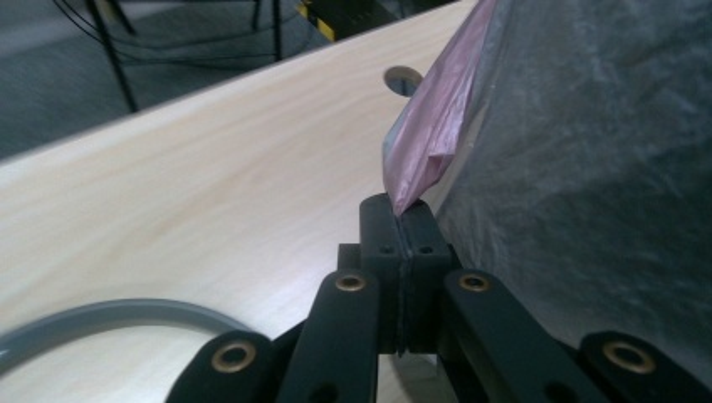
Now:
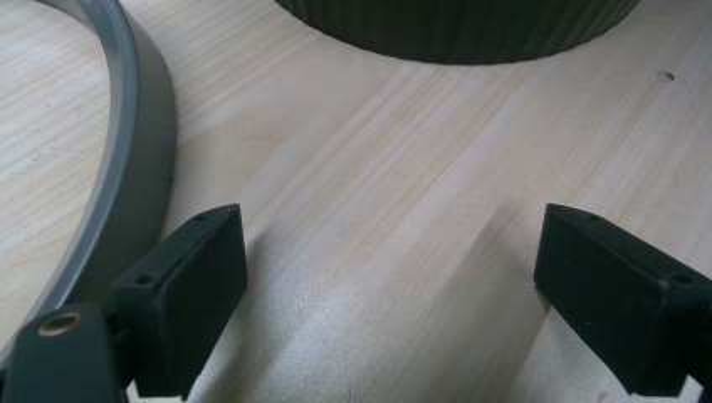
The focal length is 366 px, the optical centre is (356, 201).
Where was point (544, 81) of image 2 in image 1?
out of view
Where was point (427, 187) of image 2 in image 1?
out of view
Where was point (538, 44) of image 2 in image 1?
out of view
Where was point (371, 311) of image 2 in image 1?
out of view
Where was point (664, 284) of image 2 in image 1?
on the gripper
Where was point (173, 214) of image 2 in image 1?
out of view
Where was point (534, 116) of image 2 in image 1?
out of view
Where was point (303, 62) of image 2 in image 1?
out of view
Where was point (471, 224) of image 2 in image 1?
out of view
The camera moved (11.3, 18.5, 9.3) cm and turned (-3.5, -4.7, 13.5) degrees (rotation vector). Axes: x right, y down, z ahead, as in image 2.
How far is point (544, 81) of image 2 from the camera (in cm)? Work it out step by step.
Match in image 1: out of view, so can't triangulate
Depth by eye ≈ 13.8 cm
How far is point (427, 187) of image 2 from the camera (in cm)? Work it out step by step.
Match in image 1: out of view, so can't triangulate
Depth by eye ≈ 11.7 cm
